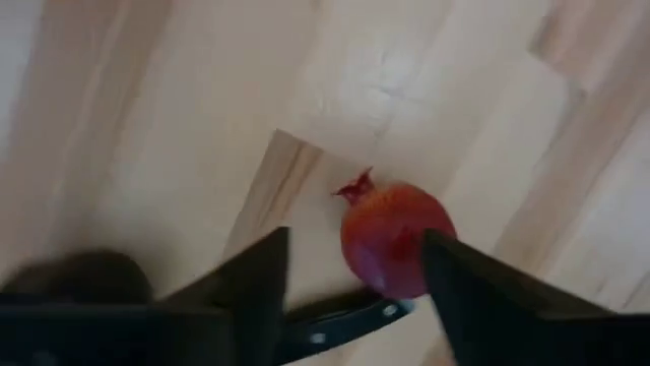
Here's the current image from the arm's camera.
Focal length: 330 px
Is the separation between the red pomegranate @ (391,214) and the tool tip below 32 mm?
yep
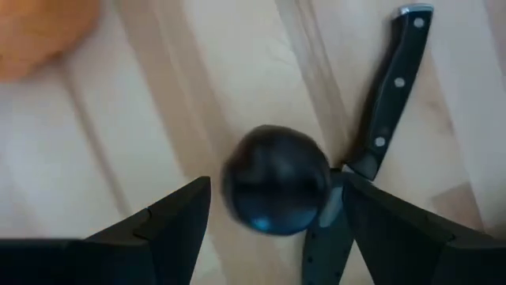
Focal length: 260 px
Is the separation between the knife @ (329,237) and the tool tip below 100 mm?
yep
